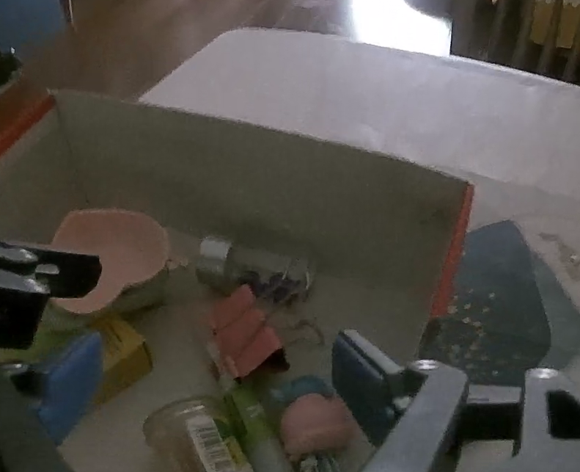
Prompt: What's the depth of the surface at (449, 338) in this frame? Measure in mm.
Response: 331 mm.

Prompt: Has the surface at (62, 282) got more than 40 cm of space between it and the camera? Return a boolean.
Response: False

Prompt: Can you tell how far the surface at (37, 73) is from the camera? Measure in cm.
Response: 203.0 cm.

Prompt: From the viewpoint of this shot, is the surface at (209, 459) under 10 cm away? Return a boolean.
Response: False

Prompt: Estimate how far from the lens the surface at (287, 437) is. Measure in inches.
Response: 10.4 in.

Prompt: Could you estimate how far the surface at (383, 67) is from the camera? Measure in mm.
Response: 539 mm.

